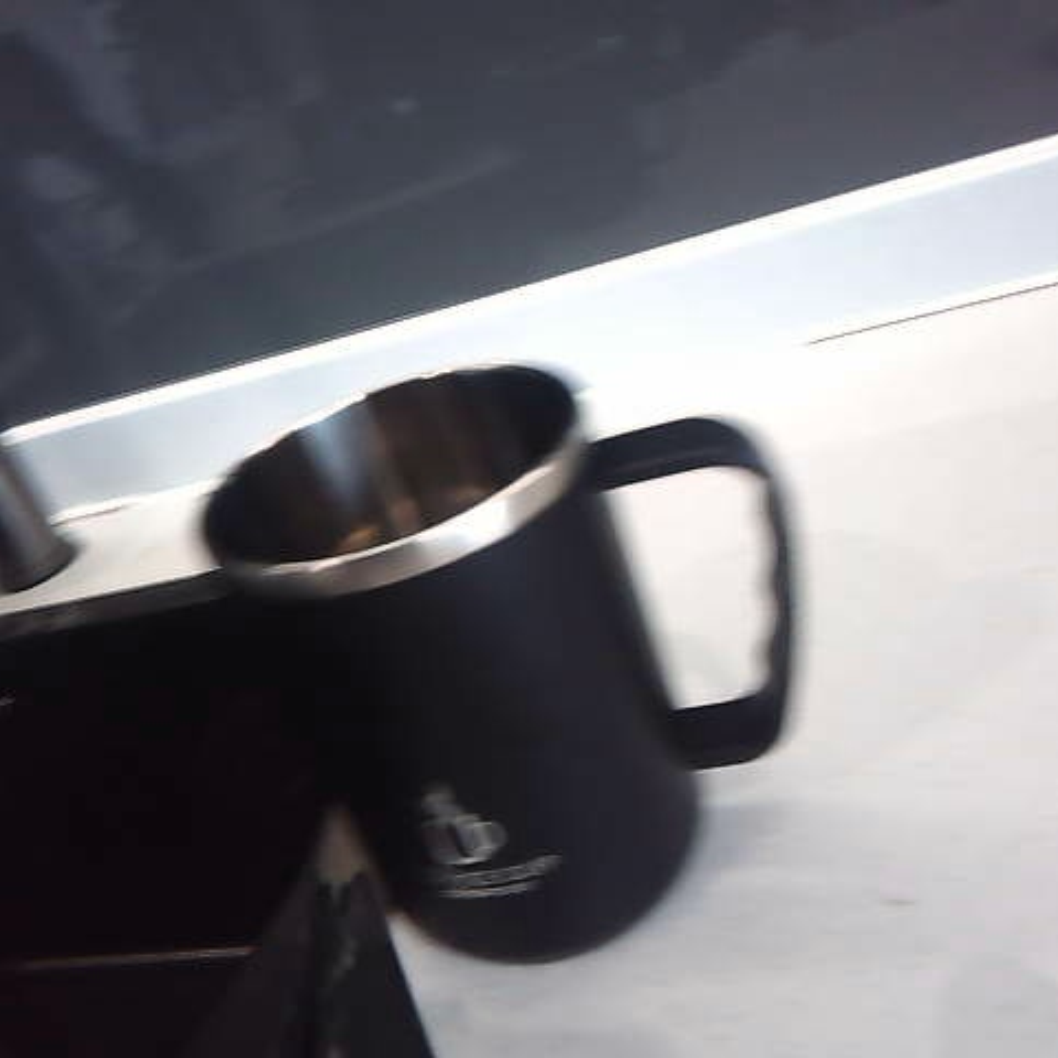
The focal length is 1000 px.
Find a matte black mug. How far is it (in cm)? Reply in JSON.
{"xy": [424, 534], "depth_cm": 16.7}
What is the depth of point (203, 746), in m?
0.448
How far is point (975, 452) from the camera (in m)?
0.333
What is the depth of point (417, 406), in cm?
22.6
